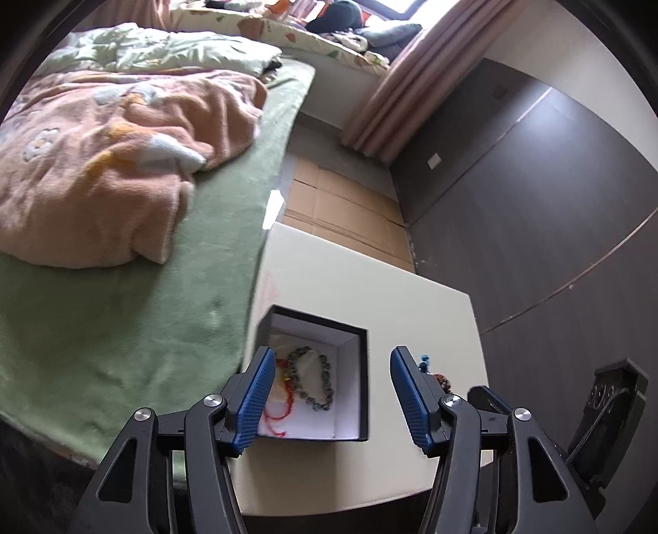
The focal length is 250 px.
[request] What's the range from the camera to the spot at pixel (504, 313)?
[reply] 72.3 centimetres.
[request] Tell me how far into the scene the spot at pixel (422, 107) sits, measured from the camera.
[reply] 123.7 centimetres.
[request] Next, the distance between the spot at pixel (337, 314) and the spot at pixel (504, 313).
[reply] 71.5 centimetres.
[request] How far away from the viewer does the spot at pixel (337, 314) sit?
[reply] 32.6 centimetres.
[request] What's the distance from my viewpoint to the spot at pixel (390, 169)?
[reply] 172.9 centimetres.
[request] What's the distance from my viewpoint to the spot at pixel (337, 271)?
[reply] 36.1 centimetres.
[request] Relative to the camera, is the spot at pixel (223, 214) nearer than the spot at pixel (408, 127)? Write 1 for yes and 0 for no.
[reply] 1
[request] Determine the distance from the spot at pixel (223, 214) to the spot at pixel (337, 271).
[reply] 17.8 centimetres.
